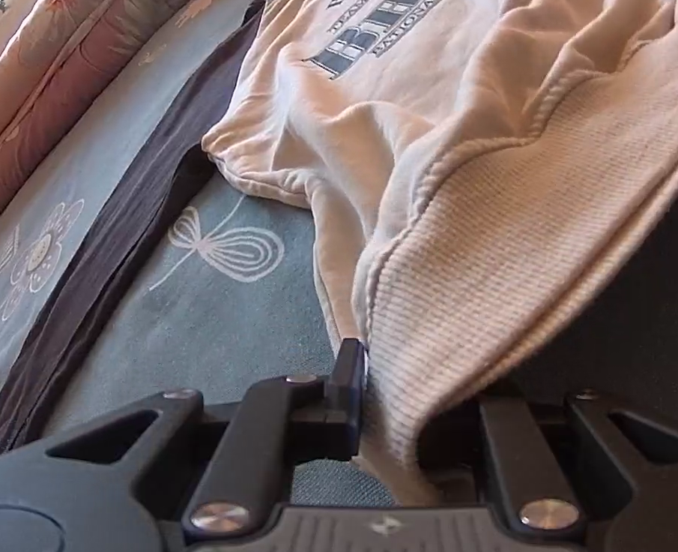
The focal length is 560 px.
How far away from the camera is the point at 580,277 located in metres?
0.10

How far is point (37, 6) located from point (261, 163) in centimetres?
86.9

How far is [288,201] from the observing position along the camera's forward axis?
0.972ft

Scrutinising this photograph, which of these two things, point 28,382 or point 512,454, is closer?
point 512,454

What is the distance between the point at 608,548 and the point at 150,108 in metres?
0.63

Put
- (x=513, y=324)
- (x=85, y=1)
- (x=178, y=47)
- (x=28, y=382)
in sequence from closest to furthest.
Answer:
1. (x=513, y=324)
2. (x=28, y=382)
3. (x=178, y=47)
4. (x=85, y=1)

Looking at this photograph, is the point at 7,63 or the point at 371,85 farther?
the point at 7,63

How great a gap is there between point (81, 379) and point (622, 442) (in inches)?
13.89

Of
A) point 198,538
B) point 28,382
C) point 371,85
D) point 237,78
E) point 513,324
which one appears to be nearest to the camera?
point 198,538

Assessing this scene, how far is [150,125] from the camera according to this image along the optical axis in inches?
21.77

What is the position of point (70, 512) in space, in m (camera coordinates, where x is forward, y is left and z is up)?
(0.061, 0.034, -0.030)

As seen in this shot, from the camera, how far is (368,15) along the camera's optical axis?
0.37 m

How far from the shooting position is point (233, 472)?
7.3 centimetres

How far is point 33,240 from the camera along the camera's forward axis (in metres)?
0.65

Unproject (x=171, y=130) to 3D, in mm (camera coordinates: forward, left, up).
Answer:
(487, 157, 130)

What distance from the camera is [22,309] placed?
537 mm

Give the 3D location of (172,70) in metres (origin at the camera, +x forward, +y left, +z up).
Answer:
(0.627, 0.207, 0.245)

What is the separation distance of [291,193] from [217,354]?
0.299 feet

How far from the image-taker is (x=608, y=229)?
0.345 ft

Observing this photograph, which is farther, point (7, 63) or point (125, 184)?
point (7, 63)

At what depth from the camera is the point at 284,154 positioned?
0.30m

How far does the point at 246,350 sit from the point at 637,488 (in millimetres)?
209

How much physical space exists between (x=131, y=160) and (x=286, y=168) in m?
0.30
